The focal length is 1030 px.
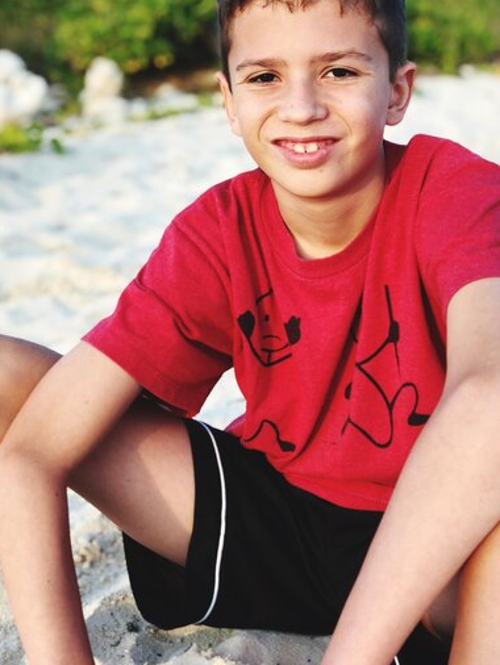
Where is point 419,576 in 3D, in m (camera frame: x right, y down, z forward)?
(0.22, 0.31, 1.32)

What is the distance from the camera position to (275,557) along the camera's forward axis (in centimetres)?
174

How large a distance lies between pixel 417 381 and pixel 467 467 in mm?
319

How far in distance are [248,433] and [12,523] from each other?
43 centimetres

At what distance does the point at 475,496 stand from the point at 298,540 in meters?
0.48

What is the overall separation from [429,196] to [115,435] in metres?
0.66

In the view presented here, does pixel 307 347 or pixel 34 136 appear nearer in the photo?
pixel 307 347

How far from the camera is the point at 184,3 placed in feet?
28.5

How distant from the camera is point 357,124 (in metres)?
1.67

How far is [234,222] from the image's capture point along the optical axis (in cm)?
177

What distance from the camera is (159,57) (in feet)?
28.1

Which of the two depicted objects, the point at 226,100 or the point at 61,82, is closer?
the point at 226,100

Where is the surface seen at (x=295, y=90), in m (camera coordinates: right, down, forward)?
(0.07, -0.39, 1.67)

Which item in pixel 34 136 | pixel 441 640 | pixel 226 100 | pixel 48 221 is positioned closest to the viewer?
pixel 441 640

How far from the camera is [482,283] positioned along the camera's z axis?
147 cm

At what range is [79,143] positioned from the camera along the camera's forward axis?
6053 millimetres

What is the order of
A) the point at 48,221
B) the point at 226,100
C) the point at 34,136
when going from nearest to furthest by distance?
the point at 226,100 → the point at 48,221 → the point at 34,136

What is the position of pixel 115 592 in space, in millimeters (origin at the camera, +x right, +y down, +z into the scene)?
(-264, 509, 2022)

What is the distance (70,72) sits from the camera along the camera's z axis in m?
8.52

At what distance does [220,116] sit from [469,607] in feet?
19.2

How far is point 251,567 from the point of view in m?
1.74

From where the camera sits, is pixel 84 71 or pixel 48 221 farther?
pixel 84 71

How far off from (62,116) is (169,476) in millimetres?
5995
